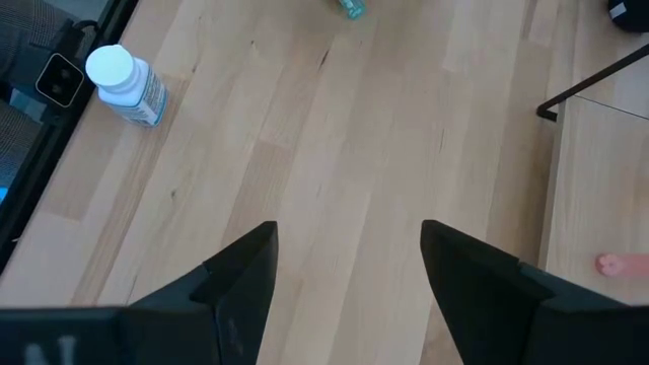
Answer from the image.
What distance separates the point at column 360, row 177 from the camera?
14.9 in
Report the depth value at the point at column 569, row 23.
17.9 in
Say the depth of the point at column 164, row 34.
15.4 in
